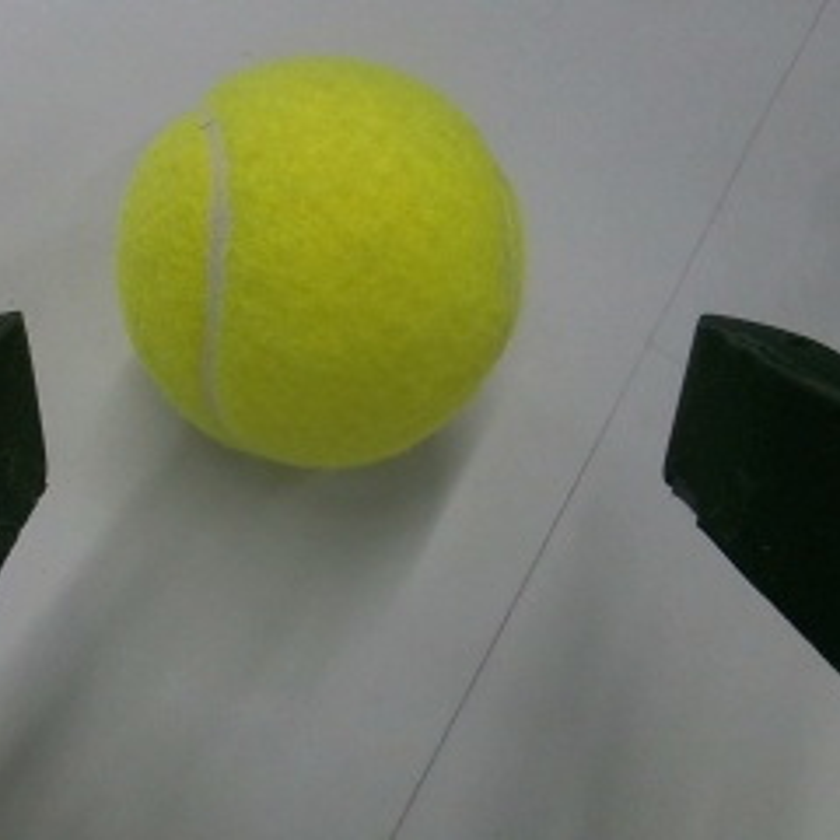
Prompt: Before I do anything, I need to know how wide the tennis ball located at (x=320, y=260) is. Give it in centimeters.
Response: Best guess: 5.9 centimeters.

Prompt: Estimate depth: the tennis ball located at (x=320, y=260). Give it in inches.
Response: Roughly 3.9 inches.

